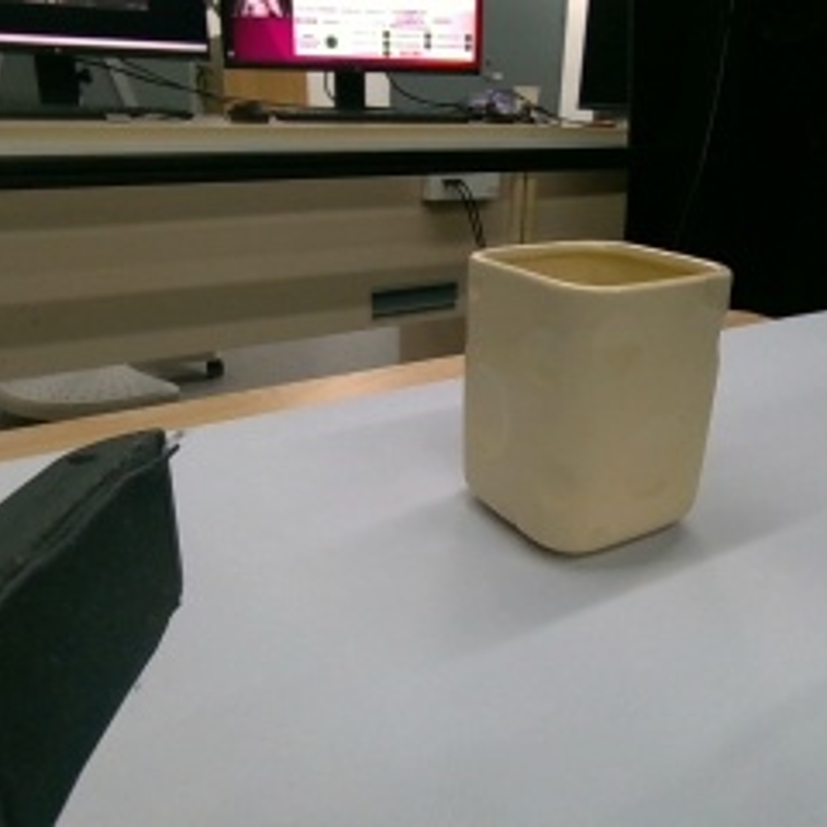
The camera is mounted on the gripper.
<question>Which side should I shove the cream square-sided cup from, right or left, so it slides out of the frame across the closer side edge?</question>
<answer>left</answer>
<question>Dragging the cream square-sided cup to the right in the image: toward the centre or away from the centre?</question>
<answer>away from the centre</answer>
